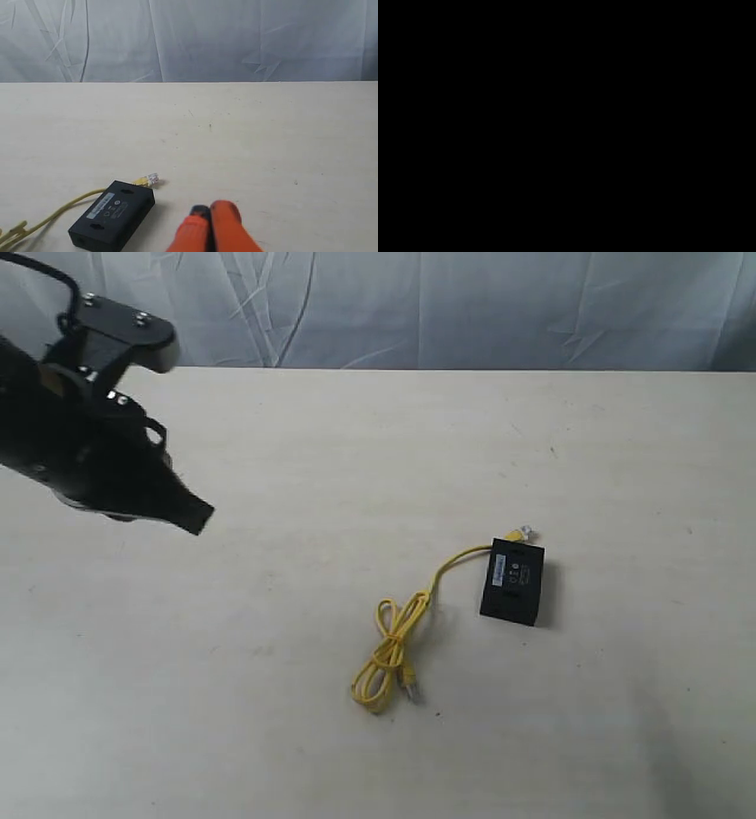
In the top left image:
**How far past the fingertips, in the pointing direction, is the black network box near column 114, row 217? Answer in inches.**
7.7 inches.

